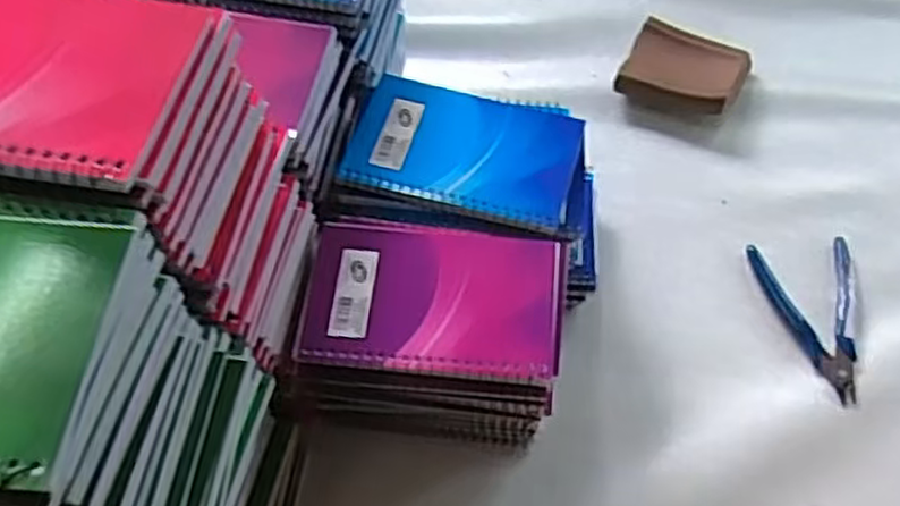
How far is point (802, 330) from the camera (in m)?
0.545
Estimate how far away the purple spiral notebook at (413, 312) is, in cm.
43.9
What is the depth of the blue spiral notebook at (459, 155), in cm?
49.0
